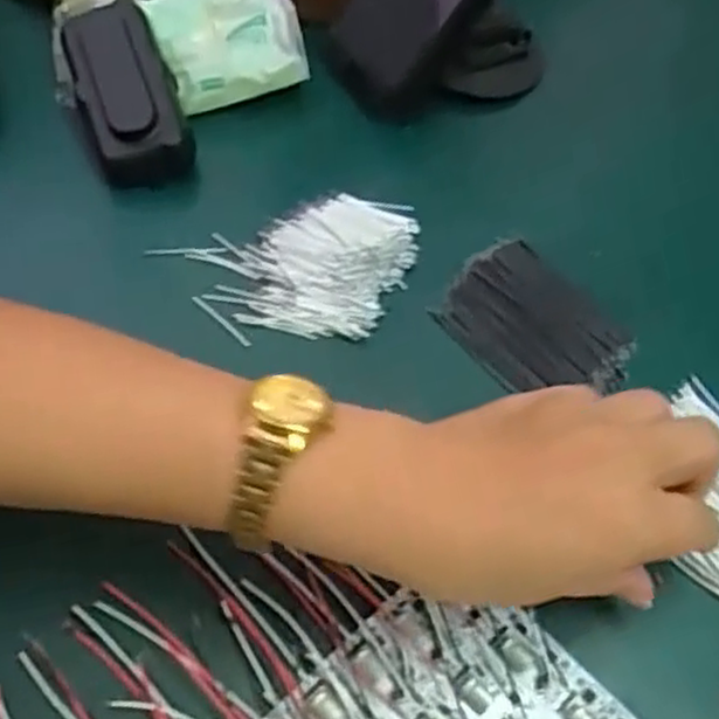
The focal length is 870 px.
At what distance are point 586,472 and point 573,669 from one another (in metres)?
0.097

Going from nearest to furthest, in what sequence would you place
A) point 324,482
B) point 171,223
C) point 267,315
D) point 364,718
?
1. point 324,482
2. point 364,718
3. point 267,315
4. point 171,223

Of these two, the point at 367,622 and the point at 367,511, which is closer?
the point at 367,511

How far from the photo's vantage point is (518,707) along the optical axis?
0.324 metres

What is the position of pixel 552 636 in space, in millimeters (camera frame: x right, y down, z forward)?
(76, 109, 340)

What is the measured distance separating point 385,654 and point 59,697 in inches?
4.79

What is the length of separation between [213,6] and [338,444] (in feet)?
1.166

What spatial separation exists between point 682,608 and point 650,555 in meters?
0.077

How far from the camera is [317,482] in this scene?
277 mm

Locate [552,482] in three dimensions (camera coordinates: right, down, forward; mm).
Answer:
(63, 40, 281)

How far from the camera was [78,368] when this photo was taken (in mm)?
291

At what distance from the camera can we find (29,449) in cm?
28.0

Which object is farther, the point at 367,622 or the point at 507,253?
the point at 507,253

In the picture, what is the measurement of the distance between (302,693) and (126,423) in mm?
126

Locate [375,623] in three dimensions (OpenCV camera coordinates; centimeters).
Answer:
(0.6, 10.4, 33.8)

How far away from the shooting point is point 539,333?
406 millimetres

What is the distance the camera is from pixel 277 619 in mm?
335

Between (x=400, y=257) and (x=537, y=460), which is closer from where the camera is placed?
(x=537, y=460)

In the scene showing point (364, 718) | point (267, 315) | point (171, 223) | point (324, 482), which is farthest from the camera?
point (171, 223)

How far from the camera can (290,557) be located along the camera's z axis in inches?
13.86

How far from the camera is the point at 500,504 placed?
10.96 inches

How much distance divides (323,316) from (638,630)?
19.6 cm

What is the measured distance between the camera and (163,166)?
0.461 meters
